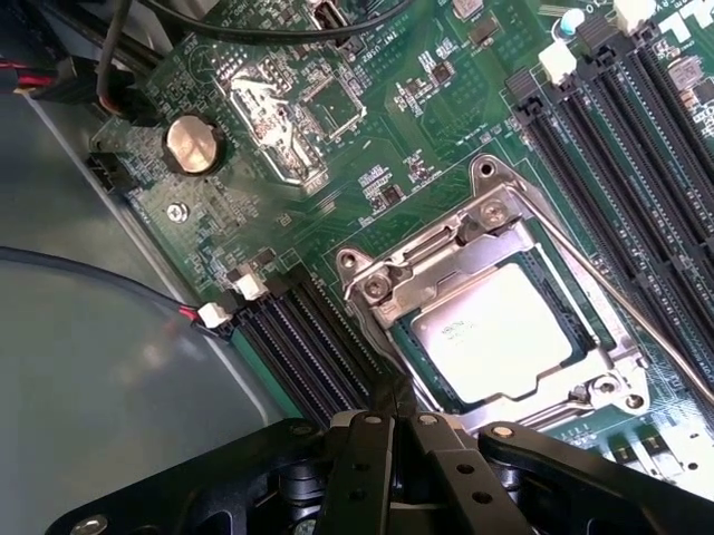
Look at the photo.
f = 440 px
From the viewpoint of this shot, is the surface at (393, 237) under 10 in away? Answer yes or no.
Yes.

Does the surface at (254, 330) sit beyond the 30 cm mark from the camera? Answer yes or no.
No.

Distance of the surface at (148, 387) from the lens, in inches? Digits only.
5.6

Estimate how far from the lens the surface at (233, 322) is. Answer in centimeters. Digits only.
16.6

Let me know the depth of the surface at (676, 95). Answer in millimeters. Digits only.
122

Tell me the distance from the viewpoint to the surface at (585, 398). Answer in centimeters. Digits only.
15.1

